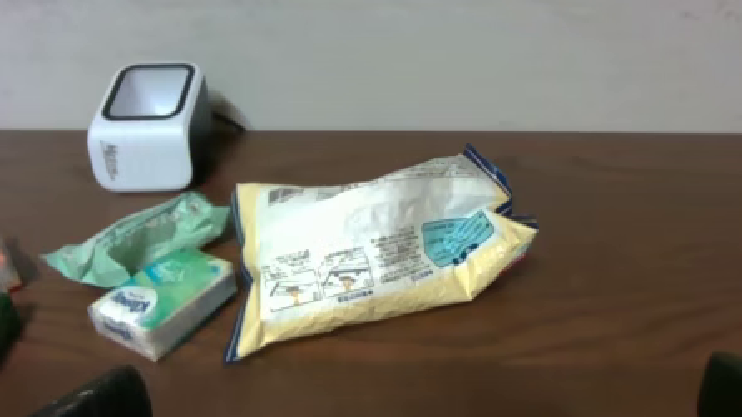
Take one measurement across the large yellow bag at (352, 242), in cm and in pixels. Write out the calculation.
True size: about 17.9 cm
Opposite edges: (244, 270), (511, 202)
Apparent size = sqrt((511 - 244)^2 + (270 - 202)^2) = 276 px
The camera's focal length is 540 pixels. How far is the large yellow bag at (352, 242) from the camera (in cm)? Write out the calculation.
Depth = focal length * true size / apparent size = 540 * 17.9 / 276 = 35.0 cm
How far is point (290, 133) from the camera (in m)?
0.600
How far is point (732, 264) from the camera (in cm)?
39.3
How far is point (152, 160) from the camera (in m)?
0.472
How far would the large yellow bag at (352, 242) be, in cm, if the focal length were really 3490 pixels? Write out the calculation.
Depth = focal length * true size / apparent size = 3490 * 17.9 / 276 = 226.3 cm
